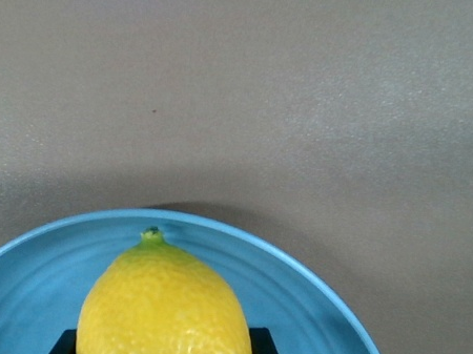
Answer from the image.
### Give the straight-line distance between the lemon at [163, 347] and the tool tip. Roughly is fine.
Roughly 0.05 meters.

